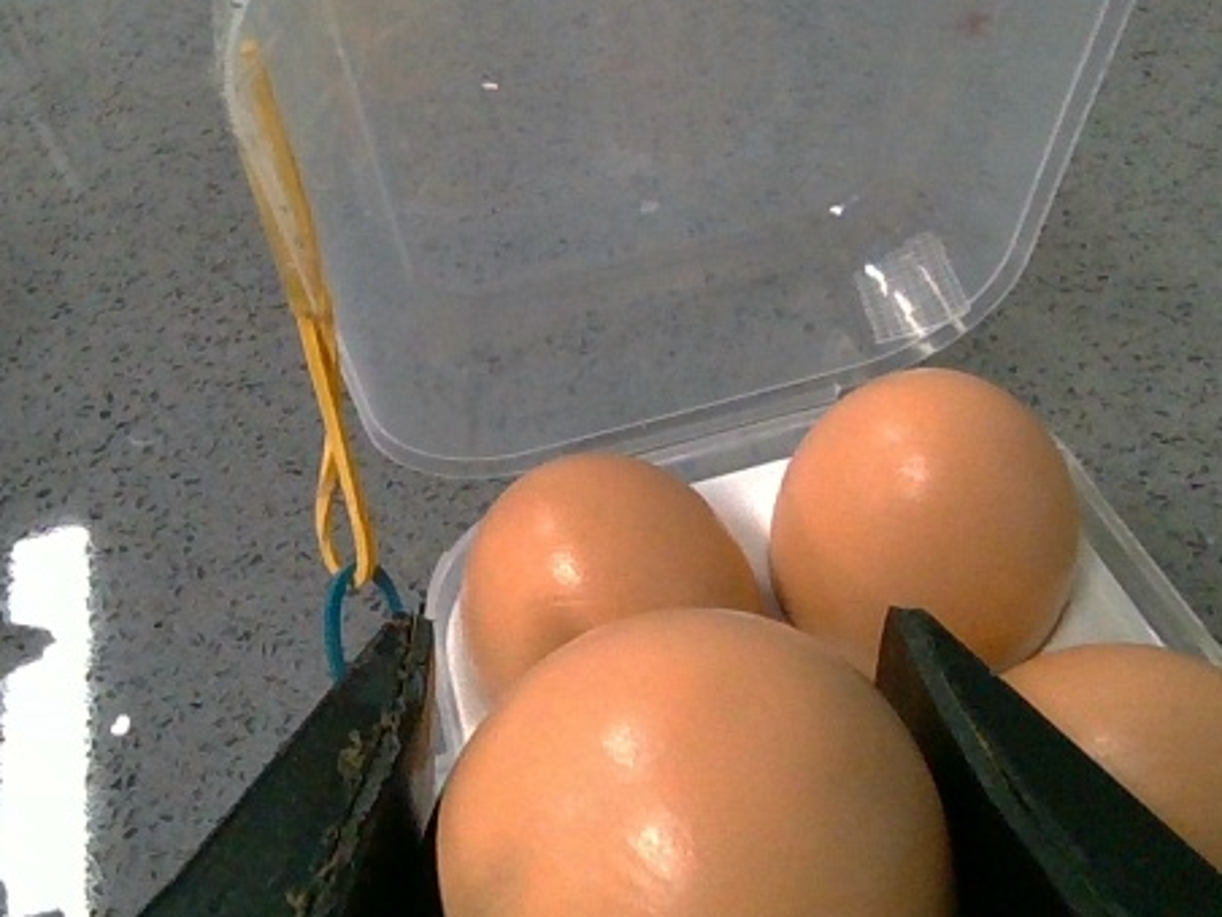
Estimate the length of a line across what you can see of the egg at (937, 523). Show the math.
Real span: about 4.0 cm
Endpoints: (774, 523), (1077, 523)
Span in pixels = 1077 - 774 = 303 px
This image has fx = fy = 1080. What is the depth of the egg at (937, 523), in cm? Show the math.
Distance = focal length * real span / span in pixels = 1080 * 4.0 / 303 = 14.3 cm
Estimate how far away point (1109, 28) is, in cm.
12.4
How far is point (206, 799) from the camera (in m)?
0.183
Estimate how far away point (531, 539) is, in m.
0.137
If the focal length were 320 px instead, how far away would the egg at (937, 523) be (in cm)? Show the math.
Distance = focal length * real span / span in pixels = 320 * 4.0 / 303 = 4.2 cm
